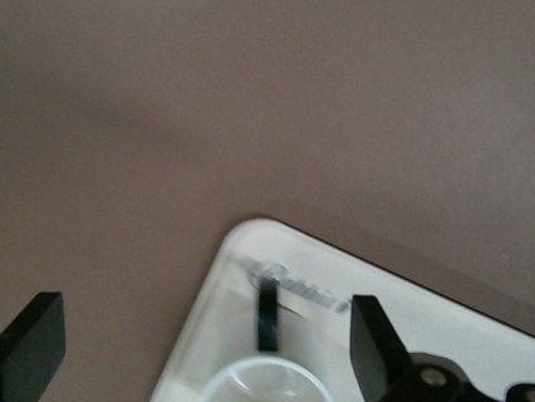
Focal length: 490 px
Relative to the jaws, the side-to-side position of the cup is 3.4 centimetres to the right.
In the wrist camera frame, the gripper points at the cup by going down.
Along the gripper's pointing direction, the cup lies ahead of the fingertips by 23.0 centimetres.
